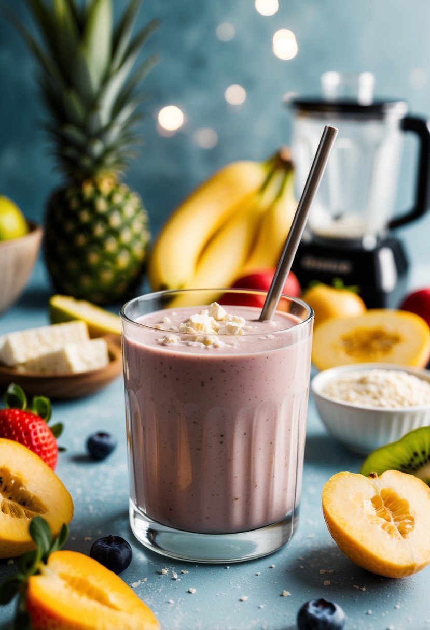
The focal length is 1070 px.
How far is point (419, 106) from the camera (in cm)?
96.6
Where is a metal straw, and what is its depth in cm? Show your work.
Location: (299, 222)
Edges: (263, 320), (331, 128)
Size in pixels = √((331 − 263)² + (320 − 128)²) = 204 px
Actual size ≈ 10.9 cm
Depth = focal length × actual size / size in pixels = 1070 × 10.9 / 204 = 57.2 cm
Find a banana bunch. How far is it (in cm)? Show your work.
Location: (227, 227)
Edges: (152, 288), (292, 171)
Size in pixels = √((292 − 152)² + (288 − 171)²) = 182 px
Actual size ≈ 16.0 cm
Depth = focal length × actual size / size in pixels = 1070 × 16.0 / 182 = 94.1 cm
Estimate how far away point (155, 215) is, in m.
1.029
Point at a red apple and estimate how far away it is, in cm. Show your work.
Location: (260, 285)
Edges: (220, 298), (298, 281)
Size in pixels = √((298 − 220)² + (298 − 281)²) = 80 px
Actual size ≈ 6.2 cm
Depth = focal length × actual size / size in pixels = 1070 × 6.2 / 80 = 82.9 cm
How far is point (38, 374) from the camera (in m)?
0.717
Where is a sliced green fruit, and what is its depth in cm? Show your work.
Location: (84, 314)
Edges: (49, 303), (120, 327)
Size in pixels = √((120 − 49)² + (327 − 303)²) = 75 px
Actual size ≈ 5.7 cm
Depth = focal length × actual size / size in pixels = 1070 × 5.7 / 75 = 81.3 cm
